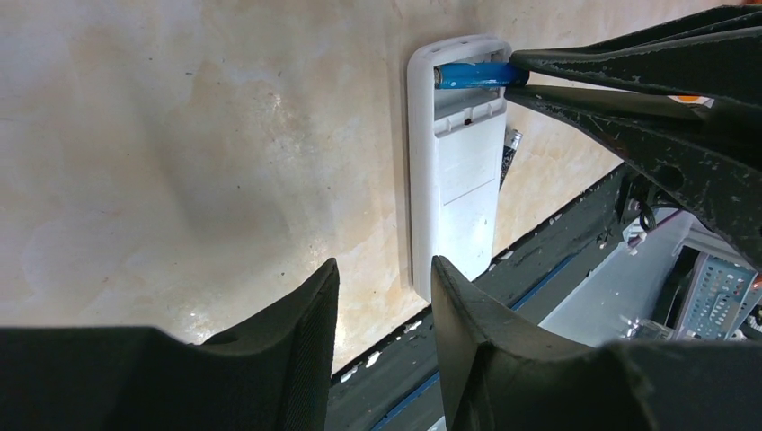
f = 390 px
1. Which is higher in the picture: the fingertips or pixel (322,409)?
the fingertips
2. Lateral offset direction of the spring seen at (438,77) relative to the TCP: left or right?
right
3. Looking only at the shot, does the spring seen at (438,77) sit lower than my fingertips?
no
